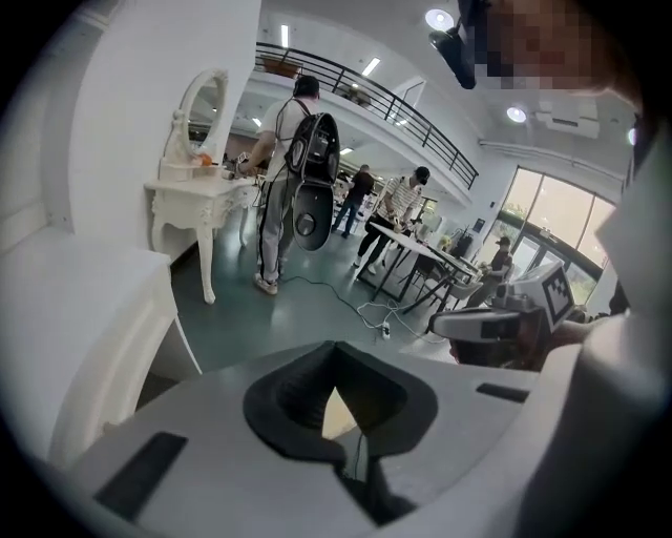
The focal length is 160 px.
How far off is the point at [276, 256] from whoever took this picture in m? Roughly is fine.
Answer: 1.2
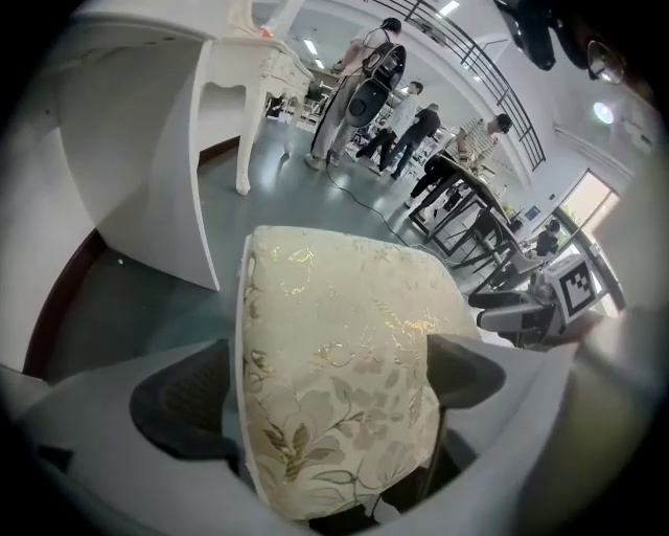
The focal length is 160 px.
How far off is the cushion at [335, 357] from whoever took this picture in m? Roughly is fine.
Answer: 0.1
